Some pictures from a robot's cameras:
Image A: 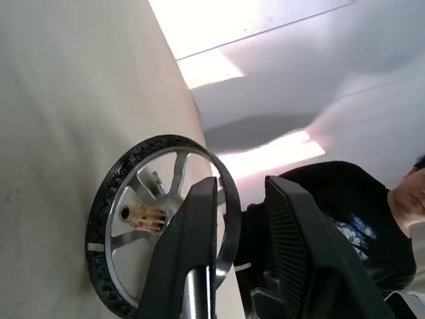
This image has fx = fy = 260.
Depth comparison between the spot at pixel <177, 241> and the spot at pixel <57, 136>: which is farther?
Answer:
the spot at pixel <57, 136>
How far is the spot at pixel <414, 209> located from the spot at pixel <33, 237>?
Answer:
about 104.9 cm
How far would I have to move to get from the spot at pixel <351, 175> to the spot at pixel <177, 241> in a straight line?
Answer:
about 99.9 cm
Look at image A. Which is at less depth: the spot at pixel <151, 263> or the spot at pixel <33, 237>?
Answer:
the spot at pixel <151, 263>
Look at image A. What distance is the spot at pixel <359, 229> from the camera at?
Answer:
about 86.7 cm
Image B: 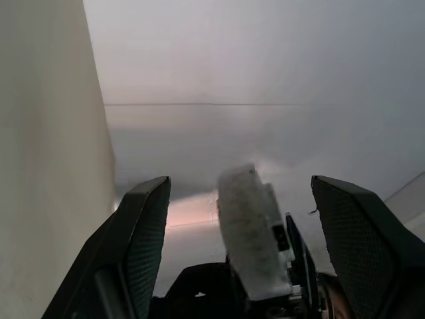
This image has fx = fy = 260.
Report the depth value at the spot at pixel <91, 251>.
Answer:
about 6.5 cm
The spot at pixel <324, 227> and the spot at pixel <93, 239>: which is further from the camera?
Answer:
the spot at pixel <324, 227>
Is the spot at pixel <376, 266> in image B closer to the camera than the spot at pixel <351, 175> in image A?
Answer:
yes
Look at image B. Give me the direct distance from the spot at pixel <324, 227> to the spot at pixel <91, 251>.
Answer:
about 8.0 cm
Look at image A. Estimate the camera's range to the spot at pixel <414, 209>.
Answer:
about 84.6 cm
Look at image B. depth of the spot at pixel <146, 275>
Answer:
about 7.2 cm
